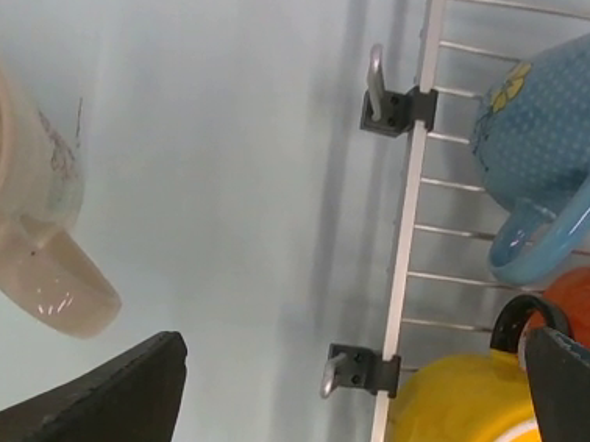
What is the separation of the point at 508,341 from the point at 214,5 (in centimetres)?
23.2

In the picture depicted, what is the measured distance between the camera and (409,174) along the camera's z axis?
27.6 centimetres

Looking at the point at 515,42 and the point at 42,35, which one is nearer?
the point at 42,35

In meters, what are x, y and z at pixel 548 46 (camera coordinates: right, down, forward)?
(0.153, -0.105, 0.361)

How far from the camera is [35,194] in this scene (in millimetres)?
222

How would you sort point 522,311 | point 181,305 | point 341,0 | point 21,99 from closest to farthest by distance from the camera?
point 21,99
point 522,311
point 181,305
point 341,0

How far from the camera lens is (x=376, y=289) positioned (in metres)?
0.34

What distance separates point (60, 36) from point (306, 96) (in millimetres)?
128

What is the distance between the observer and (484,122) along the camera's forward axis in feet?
0.96

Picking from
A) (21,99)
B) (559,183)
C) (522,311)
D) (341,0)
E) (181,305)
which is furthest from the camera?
(341,0)

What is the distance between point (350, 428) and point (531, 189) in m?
0.16

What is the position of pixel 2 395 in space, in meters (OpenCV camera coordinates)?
(-0.145, 0.088, 0.313)

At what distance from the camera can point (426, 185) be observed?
34.5 cm

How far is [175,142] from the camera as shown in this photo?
33.3 centimetres

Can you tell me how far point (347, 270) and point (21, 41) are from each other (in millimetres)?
203

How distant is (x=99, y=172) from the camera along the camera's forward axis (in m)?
0.33

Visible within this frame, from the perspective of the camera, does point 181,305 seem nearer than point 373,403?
No

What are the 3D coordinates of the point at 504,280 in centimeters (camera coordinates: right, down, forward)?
(9.4, 2.7, 26.4)

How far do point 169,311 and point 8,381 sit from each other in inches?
3.33

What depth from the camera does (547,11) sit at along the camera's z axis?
0.36 meters

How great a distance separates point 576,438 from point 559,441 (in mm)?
10

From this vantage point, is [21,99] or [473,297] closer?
[21,99]

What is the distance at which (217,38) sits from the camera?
0.34 metres
